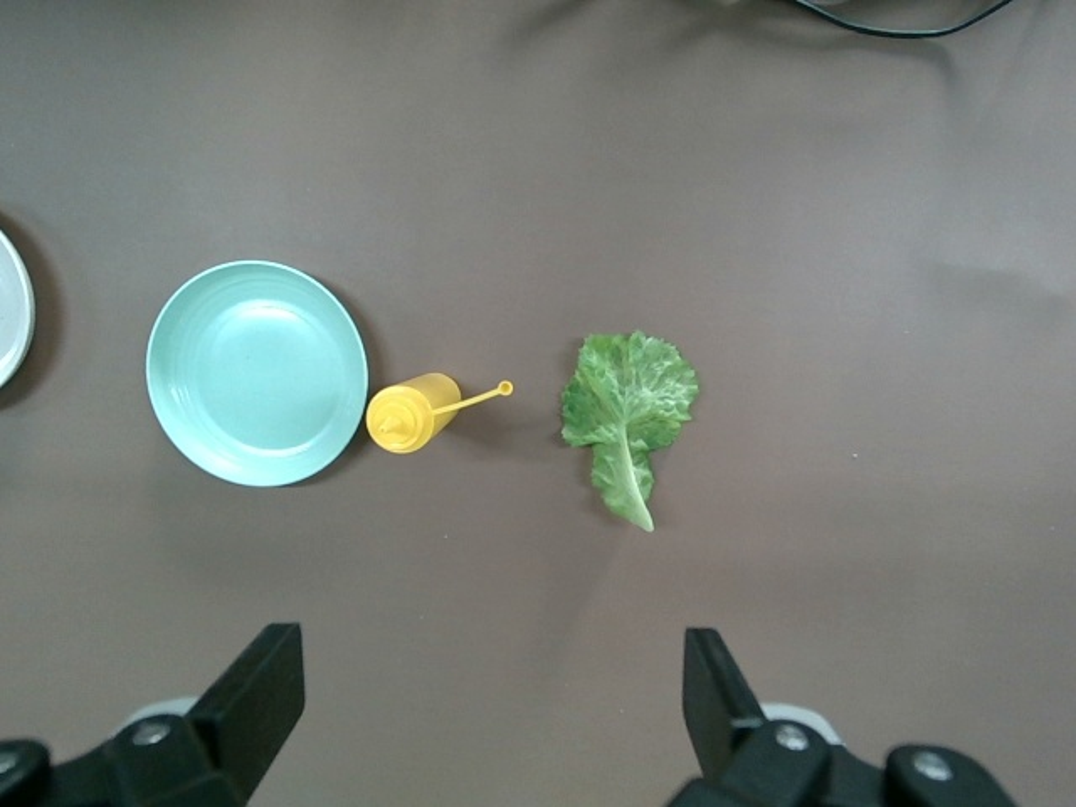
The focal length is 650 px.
I'm wondering whether the mint green plate near (256, 357) is less wide than 10 centimeters. Write 1 for yes and 0 for no. 0
The mint green plate near (256, 357) from the lettuce near (629, 394), distance? I need it in cm. Approximately 33.7 centimeters.
At what distance from the camera does the mint green plate near (256, 357) appear? I need it in cm. Approximately 58.7 centimeters.
